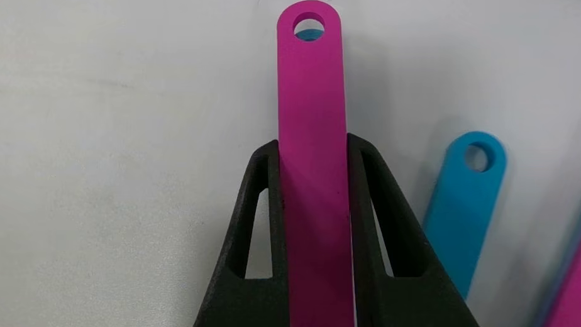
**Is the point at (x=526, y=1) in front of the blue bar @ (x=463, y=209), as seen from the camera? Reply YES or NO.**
NO

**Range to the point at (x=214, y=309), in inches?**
3 in

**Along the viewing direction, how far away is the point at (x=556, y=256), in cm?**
13 cm

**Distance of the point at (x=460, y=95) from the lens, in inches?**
6 in

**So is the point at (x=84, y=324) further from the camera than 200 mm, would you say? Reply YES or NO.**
NO

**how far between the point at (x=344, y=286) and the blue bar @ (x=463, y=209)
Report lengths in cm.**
4 cm

